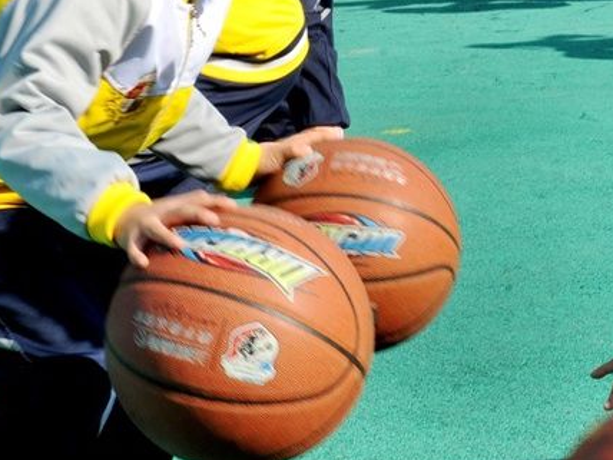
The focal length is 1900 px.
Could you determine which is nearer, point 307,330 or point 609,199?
point 307,330

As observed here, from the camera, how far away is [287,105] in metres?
7.03

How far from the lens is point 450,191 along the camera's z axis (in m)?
6.64

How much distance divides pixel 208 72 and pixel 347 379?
7.24 feet

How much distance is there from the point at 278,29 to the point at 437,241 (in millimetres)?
1827

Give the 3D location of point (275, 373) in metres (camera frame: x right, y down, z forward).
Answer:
(-0.05, 0.22, 3.01)

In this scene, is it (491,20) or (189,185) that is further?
(491,20)

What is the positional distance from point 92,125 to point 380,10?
8365 millimetres

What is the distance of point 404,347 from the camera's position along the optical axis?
4.93 metres

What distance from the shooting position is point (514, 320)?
16.7 feet

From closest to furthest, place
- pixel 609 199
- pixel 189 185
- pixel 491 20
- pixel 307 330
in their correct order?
pixel 307 330
pixel 189 185
pixel 609 199
pixel 491 20

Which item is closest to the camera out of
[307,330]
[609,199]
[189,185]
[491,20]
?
[307,330]

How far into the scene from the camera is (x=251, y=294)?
300 cm

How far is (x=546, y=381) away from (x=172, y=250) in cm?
178

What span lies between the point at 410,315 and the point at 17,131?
36.0 inches

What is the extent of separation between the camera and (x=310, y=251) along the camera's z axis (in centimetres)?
314

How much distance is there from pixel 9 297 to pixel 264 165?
1.78 ft

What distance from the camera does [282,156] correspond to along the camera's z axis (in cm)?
367

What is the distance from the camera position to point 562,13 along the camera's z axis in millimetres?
10806

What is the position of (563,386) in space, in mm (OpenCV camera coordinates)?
(609, 371, 4507)

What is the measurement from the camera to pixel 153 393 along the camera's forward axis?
3.02 meters

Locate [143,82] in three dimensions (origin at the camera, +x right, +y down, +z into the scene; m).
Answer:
(-0.28, -0.25, 3.28)
